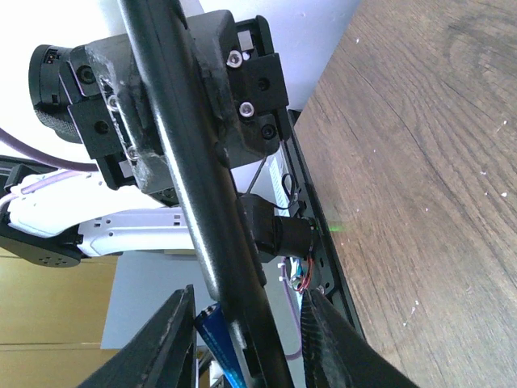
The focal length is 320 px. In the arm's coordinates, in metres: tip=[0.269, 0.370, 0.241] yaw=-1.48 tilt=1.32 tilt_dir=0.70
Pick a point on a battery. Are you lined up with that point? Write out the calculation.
Battery: at (216, 333)
Going straight down, the gripper lands: right of the picture
Gap right in the picture ≈ 0.006 m, after correcting for the viewing angle (in raw pixels, the point is left of the landing spot)
Gap up in the picture ≈ -0.008 m
Picture right, in the arm's axes = (cos(yaw), sin(yaw)) = (cos(-1.48), sin(-1.48)) = (0.091, -0.996)
Picture up, in the arm's axes = (-sin(yaw), cos(yaw)) = (0.996, 0.091)
Move = gap right × picture right + gap up × picture up = 0.006 × (0.091, -0.996) + (-0.008) × (0.996, 0.091) = (-0.007, -0.007) m
Target = tip + move = (0.269, 0.370) + (-0.007, -0.007) = (0.262, 0.363) m
Distance to move = √((-0.007)² + (-0.007)²) = 0.010 m
Lined up (within 0.02 m)? 0.010 < 0.02, so yes
